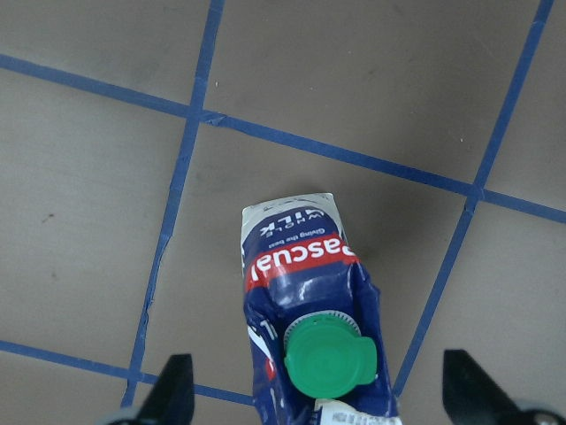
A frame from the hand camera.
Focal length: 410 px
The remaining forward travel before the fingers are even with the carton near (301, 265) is 1.5 centimeters.
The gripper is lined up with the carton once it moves 0.5 centimeters to the left and 3.5 centimeters up.
